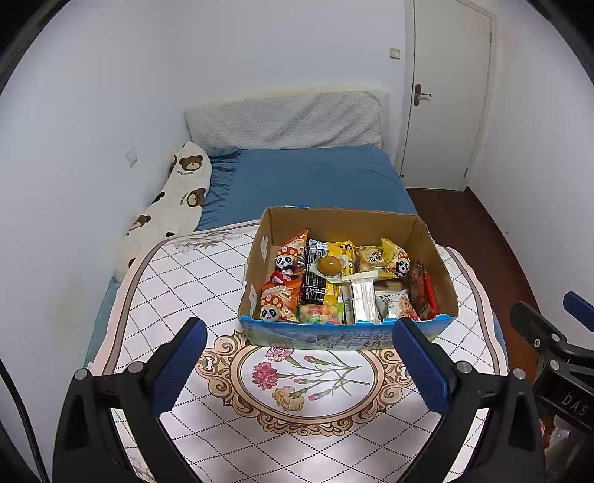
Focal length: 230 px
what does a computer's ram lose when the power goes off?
the data stored in it
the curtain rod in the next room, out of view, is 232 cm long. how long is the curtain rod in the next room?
the curtain rod is 232 cm long.
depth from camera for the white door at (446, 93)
122.4cm.
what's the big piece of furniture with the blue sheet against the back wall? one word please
bed
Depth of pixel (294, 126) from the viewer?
161.4cm.
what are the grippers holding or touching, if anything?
looks like the cardboard box's sides
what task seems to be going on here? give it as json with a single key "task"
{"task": "moving an open cardboard box of snacks with two grippers"}
